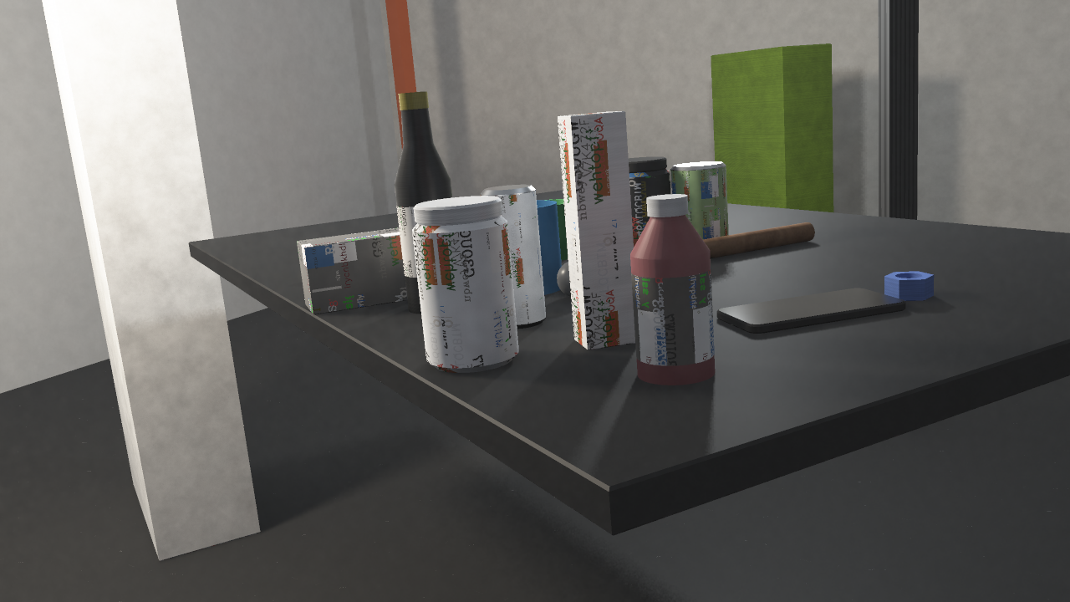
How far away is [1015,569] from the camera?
5.452 feet

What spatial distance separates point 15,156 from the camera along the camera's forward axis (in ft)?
11.233

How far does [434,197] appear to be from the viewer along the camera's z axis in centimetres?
95.8

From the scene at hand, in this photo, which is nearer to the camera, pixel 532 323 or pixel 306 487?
pixel 532 323

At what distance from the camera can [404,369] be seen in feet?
2.578

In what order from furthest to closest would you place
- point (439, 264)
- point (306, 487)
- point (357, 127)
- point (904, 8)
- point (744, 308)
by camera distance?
1. point (357, 127)
2. point (306, 487)
3. point (904, 8)
4. point (744, 308)
5. point (439, 264)

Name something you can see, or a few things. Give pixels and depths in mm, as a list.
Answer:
- can (704,196): 1217 mm
- bottle (672,297): 665 mm

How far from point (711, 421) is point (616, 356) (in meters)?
0.175

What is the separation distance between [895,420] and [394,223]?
4.261 feet

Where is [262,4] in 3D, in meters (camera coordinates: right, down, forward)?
(-1.321, -1.434, 4.452)

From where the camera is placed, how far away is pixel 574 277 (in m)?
0.799

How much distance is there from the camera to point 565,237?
122.7 cm

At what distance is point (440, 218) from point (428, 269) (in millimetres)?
44

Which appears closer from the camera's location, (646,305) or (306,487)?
(646,305)

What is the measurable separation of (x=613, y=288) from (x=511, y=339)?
100 mm

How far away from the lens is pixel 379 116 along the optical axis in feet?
17.235

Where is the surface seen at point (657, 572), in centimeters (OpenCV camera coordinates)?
(23.4, 51.8, 175.7)

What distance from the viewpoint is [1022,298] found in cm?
84.3
